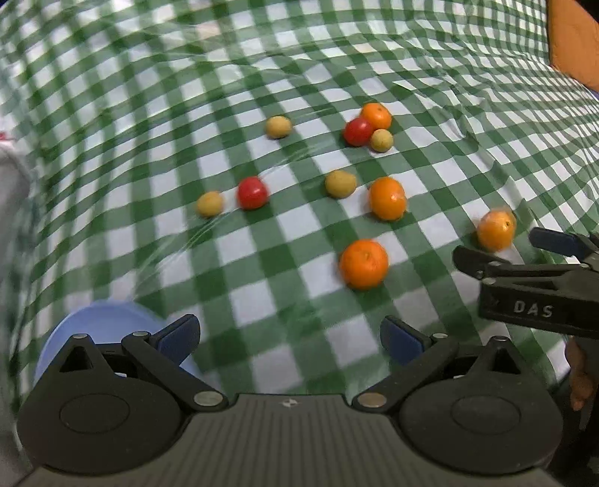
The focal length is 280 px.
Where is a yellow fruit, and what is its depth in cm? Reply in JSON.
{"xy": [210, 204], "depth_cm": 25.7}
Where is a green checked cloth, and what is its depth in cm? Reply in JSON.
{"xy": [262, 75], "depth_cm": 36.0}
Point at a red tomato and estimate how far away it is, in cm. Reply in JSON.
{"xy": [253, 193], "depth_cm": 25.2}
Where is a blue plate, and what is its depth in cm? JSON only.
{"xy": [94, 322], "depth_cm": 19.9}
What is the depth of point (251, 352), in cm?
19.8
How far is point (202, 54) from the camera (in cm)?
35.3
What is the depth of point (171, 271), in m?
0.239
